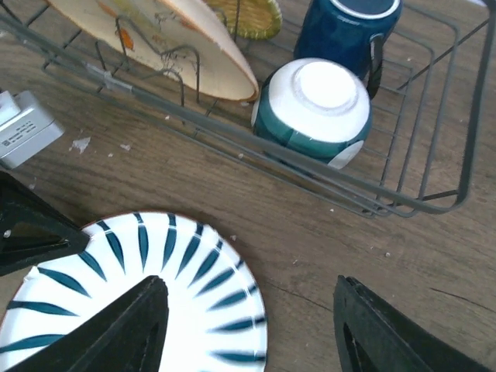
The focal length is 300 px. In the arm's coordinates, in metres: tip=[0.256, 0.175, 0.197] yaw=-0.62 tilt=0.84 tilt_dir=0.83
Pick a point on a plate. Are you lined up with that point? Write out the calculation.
Plate: pixel (218, 321)
Going straight down, the gripper lands at: (224, 305)
Error right in the image ≈ -0.005 m
Error up in the image ≈ -0.012 m
Image right, in the arm's axes = (cos(yaw), sin(yaw)) = (cos(-0.62), sin(-0.62)) = (0.814, -0.581)
Image up, in the arm's axes = (-sin(yaw), cos(yaw)) = (0.581, 0.814)
Move = error right * image right + error up * image up = -0.005 * (0.814, -0.581) + (-0.012) * (0.581, 0.814) = (-0.011, -0.007) m
Goal = tip + move = (0.256, 0.175) + (-0.011, -0.007) = (0.245, 0.168) m
Distance to move = sqrt((-0.011)^2 + (-0.007)^2) = 0.013 m
Lined up (within 0.02 m)? 0.013 < 0.02, so yes
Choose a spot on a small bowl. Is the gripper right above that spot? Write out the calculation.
Small bowl: pixel (312, 108)
Going straight down, the gripper lands at: (224, 305)
Error right in the image ≈ 0.066 m
Error up in the image ≈ 0.153 m
Image right, in the arm's axes = (cos(yaw), sin(yaw)) = (cos(-0.62), sin(-0.62)) = (0.814, -0.581)
Image up, in the arm's axes = (-sin(yaw), cos(yaw)) = (0.581, 0.814)
Move = error right * image right + error up * image up = 0.066 * (0.814, -0.581) + 0.153 * (0.581, 0.814) = (0.143, 0.086) m
Goal = tip + move = (0.256, 0.175) + (0.143, 0.086) = (0.399, 0.261) m
Distance to move = sqrt(0.143^2 + 0.086^2) = 0.167 m
Lined up (within 0.02 m)? 0.167 >= 0.02, so no
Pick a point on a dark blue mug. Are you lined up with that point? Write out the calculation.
Dark blue mug: pixel (345, 32)
Going straight down, the gripper lands at: (224, 305)
Error right in the image ≈ 0.099 m
Error up in the image ≈ 0.231 m
Image right, in the arm's axes = (cos(yaw), sin(yaw)) = (cos(-0.62), sin(-0.62)) = (0.814, -0.581)
Image up, in the arm's axes = (-sin(yaw), cos(yaw)) = (0.581, 0.814)
Move = error right * image right + error up * image up = 0.099 * (0.814, -0.581) + 0.231 * (0.581, 0.814) = (0.215, 0.131) m
Goal = tip + move = (0.256, 0.175) + (0.215, 0.131) = (0.471, 0.306) m
Distance to move = sqrt(0.215^2 + 0.131^2) = 0.252 m
Lined up (within 0.02 m)? 0.252 >= 0.02, so no
